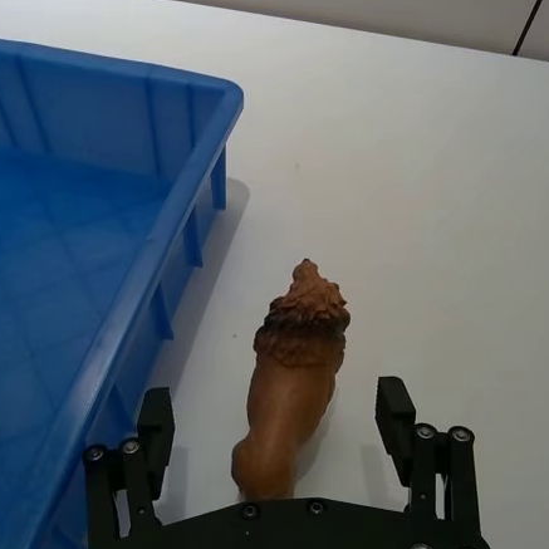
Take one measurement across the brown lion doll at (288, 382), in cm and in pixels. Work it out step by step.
True span: about 3.0 cm
Edges: (253, 373), (332, 393)
Span in the image = sqrt((332 - 253)^2 + (393 - 373)^2) = 81 px
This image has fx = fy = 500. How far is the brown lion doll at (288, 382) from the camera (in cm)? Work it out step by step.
Distance = focal length * true span / span in the image = 500 * 3.0 / 81 = 18.5 cm
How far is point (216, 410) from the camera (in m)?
0.226
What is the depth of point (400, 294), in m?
0.273
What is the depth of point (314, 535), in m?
0.106
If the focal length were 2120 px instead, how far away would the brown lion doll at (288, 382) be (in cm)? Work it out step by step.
Distance = focal length * true span / span in the image = 2120 * 3.0 / 81 = 78.5 cm
